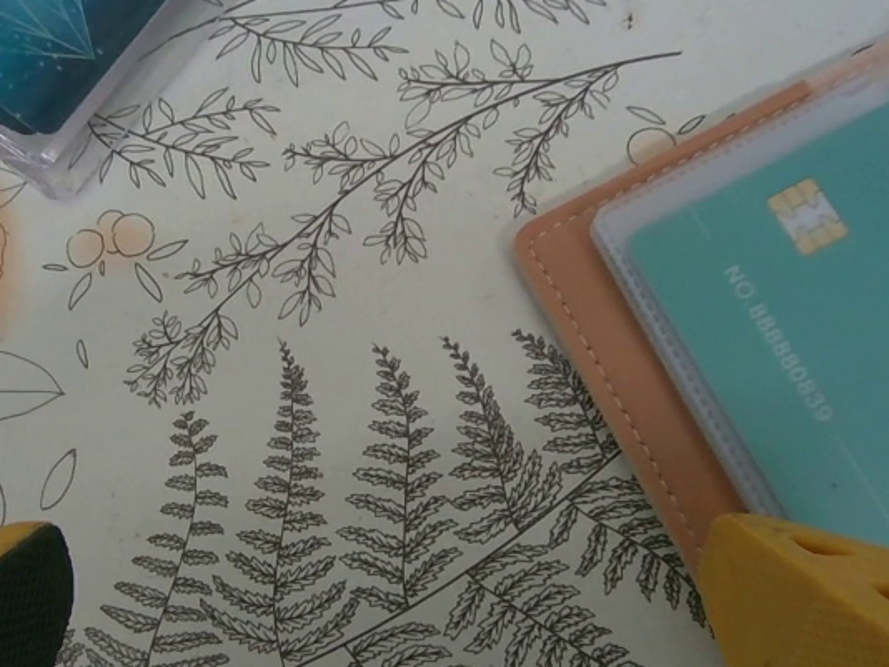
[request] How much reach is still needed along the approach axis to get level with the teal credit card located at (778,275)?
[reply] Roughly 2.9 cm.
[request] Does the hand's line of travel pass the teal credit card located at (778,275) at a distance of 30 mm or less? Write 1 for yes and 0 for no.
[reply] 0
